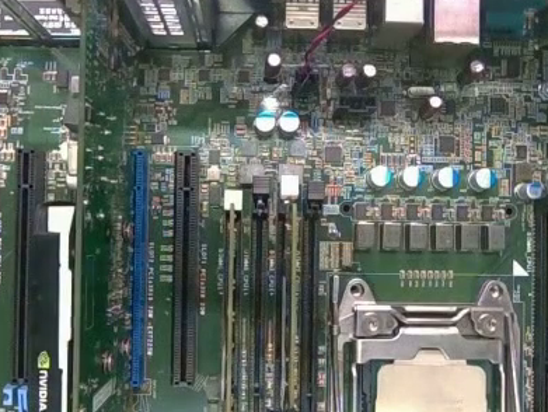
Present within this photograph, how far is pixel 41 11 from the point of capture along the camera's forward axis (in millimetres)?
192

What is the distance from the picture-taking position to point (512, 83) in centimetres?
22.9

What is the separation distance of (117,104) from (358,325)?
0.12 metres

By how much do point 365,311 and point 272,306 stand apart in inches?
1.43

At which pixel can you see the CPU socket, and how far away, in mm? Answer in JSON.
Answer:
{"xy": [430, 411], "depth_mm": 212}

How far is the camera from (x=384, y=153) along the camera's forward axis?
225 millimetres

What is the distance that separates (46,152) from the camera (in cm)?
21.9

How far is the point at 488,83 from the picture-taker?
22.9 centimetres

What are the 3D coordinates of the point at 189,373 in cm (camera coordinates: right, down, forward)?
(-3.2, 6.4, 21.1)

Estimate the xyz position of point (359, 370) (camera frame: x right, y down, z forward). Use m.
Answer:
(0.033, 0.064, 0.215)

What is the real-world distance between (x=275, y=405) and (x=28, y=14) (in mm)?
170

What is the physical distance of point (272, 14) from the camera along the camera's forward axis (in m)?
0.22

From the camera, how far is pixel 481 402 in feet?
0.70

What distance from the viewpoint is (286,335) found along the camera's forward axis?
218mm

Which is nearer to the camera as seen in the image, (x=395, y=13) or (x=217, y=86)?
(x=395, y=13)

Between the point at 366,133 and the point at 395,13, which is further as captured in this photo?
the point at 366,133

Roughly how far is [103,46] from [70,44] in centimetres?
6.3
